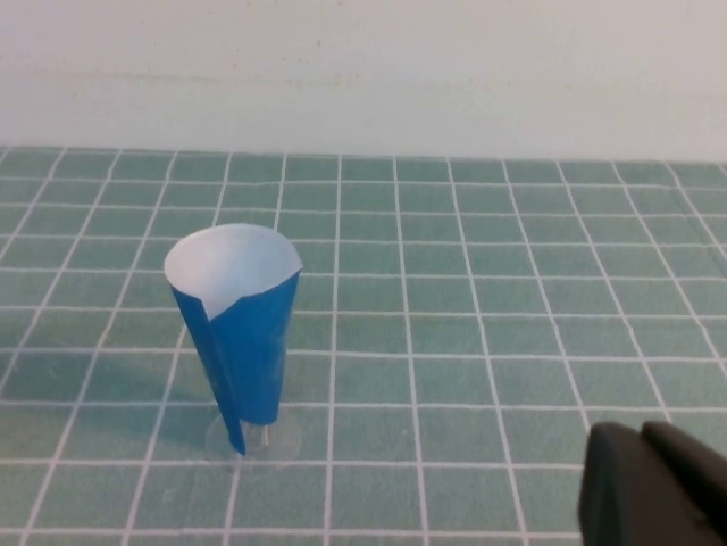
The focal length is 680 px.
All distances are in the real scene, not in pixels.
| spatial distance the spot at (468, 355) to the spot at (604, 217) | 21 centimeters |
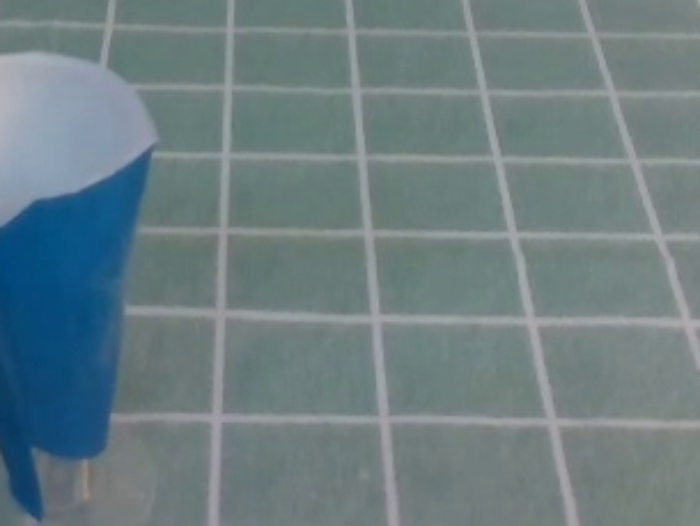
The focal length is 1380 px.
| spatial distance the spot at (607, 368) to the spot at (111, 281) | 19 centimeters |
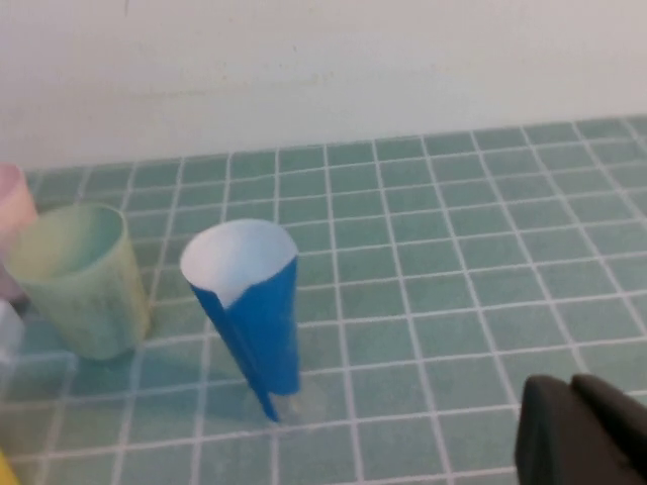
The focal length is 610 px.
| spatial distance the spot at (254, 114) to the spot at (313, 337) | 28 centimeters |
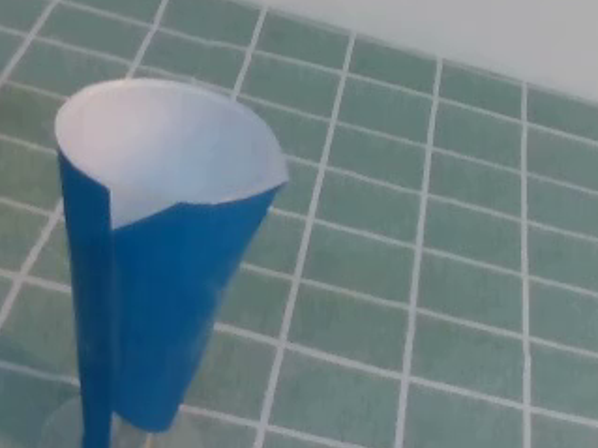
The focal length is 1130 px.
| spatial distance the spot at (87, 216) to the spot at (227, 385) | 13 centimeters |
